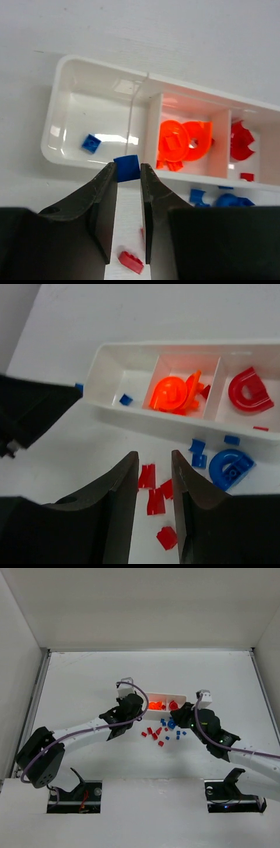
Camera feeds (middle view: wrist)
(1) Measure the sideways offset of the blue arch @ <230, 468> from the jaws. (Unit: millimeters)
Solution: Looks like 78 mm to the right.
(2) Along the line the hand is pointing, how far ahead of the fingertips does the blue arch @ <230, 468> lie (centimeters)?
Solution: 4.2 cm in the pointing direction.
